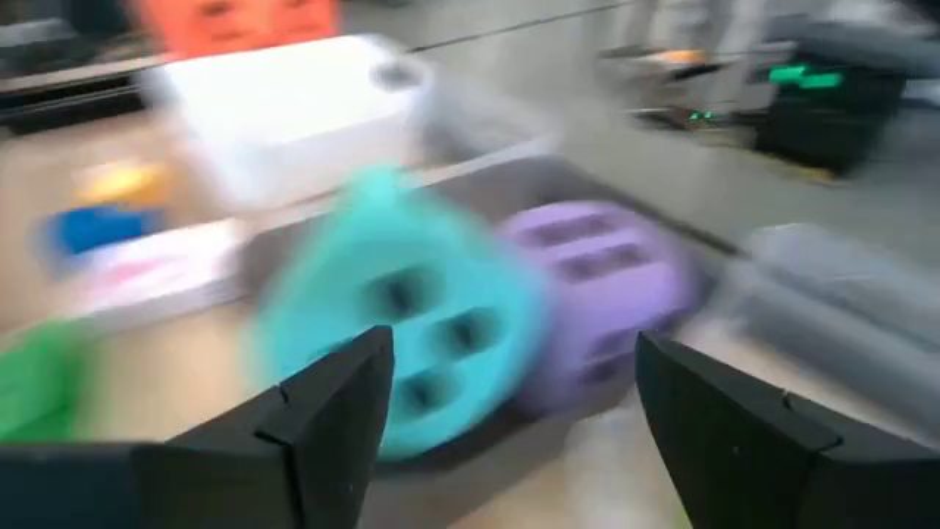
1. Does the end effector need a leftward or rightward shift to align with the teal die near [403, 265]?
Left
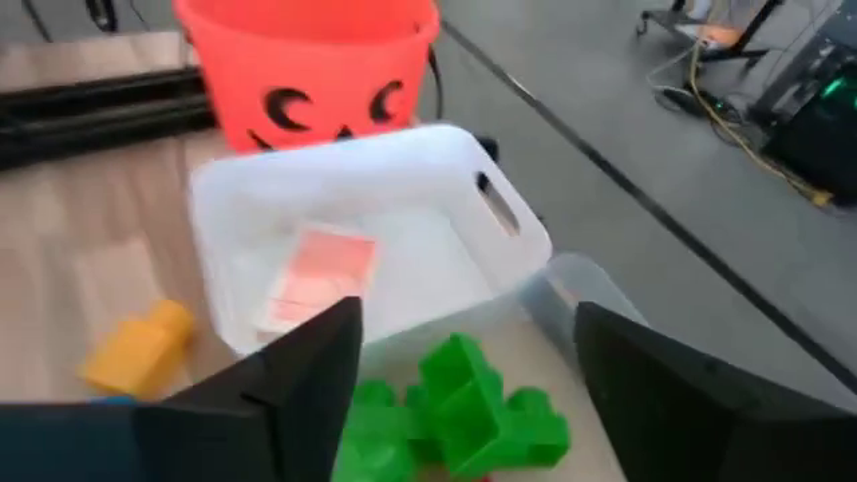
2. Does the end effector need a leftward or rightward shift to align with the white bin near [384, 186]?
Left
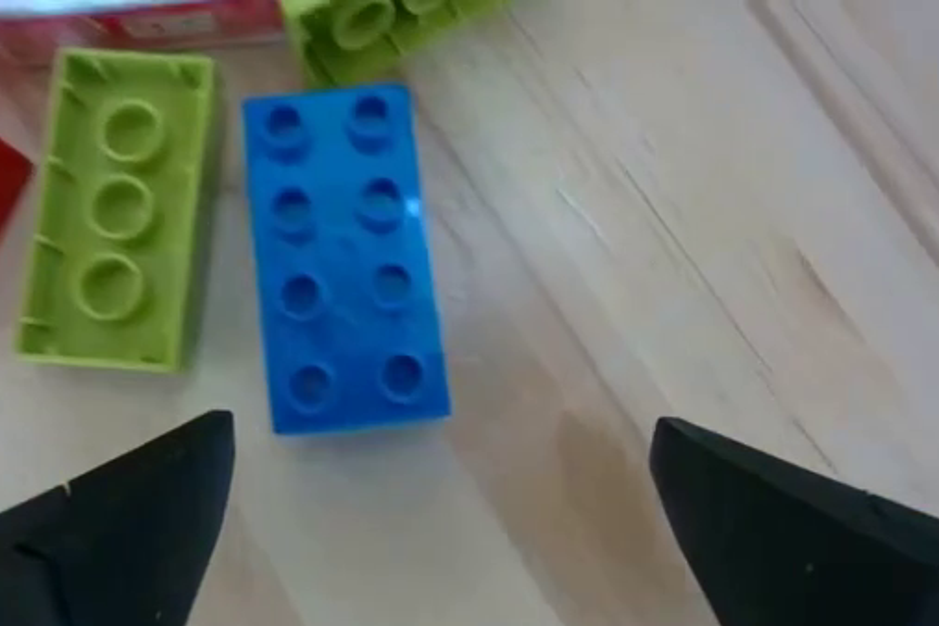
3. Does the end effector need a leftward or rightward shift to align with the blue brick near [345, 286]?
Left
